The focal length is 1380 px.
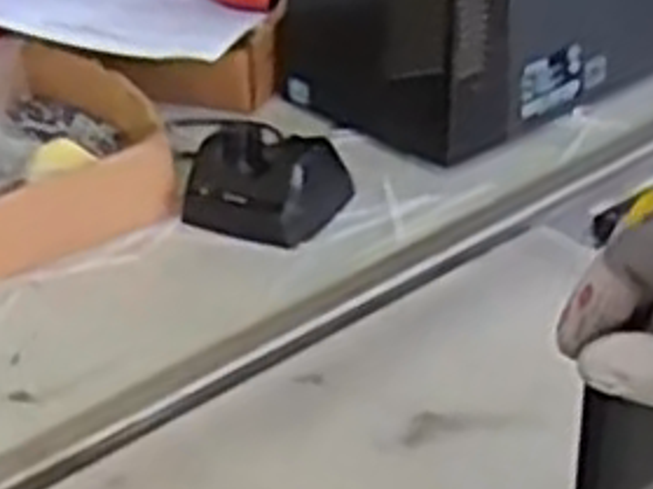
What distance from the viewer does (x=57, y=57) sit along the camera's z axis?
37.39 inches

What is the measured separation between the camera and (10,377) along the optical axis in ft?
2.37

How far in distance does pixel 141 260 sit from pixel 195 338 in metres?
0.09

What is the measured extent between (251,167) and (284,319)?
0.13 m

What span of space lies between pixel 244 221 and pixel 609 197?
24.1cm

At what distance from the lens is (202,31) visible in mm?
989

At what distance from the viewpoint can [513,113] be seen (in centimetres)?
91.2

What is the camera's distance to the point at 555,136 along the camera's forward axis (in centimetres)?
93.3

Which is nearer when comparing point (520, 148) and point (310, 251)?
point (310, 251)

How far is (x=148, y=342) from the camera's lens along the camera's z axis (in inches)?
29.78

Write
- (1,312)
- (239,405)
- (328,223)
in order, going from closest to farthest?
1. (239,405)
2. (1,312)
3. (328,223)

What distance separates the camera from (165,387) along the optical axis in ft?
2.37

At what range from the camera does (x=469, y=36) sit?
0.87 metres

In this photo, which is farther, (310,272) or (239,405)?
(310,272)

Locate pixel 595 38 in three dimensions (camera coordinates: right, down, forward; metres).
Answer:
(0.243, -0.187, 1.301)

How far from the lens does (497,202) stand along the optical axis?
2.821 ft

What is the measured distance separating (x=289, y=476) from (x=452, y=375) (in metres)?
0.11

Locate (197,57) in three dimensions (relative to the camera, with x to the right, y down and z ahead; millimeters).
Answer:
(-87, -127, 932)

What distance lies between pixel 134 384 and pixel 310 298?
119mm

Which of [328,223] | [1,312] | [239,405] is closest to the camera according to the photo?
[239,405]

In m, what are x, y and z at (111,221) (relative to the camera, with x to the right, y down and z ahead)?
(-0.136, -0.015, 0.866)

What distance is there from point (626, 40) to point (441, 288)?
61.6 centimetres
